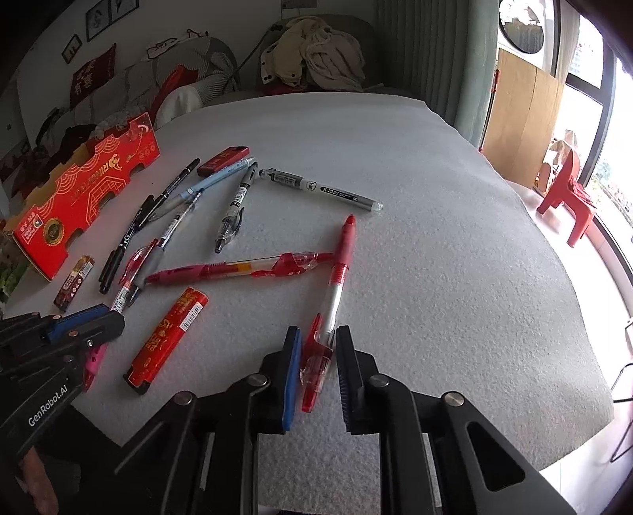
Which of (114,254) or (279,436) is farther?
(114,254)

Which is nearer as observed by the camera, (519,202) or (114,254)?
(114,254)

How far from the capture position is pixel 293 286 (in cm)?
15.4

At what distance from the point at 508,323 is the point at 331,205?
0.17 meters

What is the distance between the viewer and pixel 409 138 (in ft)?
1.04

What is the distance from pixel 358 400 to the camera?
0.226 ft

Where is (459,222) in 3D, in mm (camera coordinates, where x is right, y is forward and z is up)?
(127, 190, 44)

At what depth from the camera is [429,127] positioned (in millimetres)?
362

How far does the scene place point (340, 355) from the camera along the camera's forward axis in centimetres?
9.4

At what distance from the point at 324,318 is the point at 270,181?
0.17 m

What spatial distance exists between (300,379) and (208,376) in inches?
2.07

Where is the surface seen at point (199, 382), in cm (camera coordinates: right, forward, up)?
(-6.6, 11.3, -6.1)

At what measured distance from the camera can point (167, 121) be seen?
0.80m

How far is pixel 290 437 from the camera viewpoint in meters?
0.10

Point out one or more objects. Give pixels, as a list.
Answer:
- clear barrel (336, 285)

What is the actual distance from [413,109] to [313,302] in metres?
0.56

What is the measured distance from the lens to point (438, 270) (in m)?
0.16

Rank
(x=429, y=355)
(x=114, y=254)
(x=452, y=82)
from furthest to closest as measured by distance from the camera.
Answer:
(x=452, y=82) > (x=114, y=254) > (x=429, y=355)
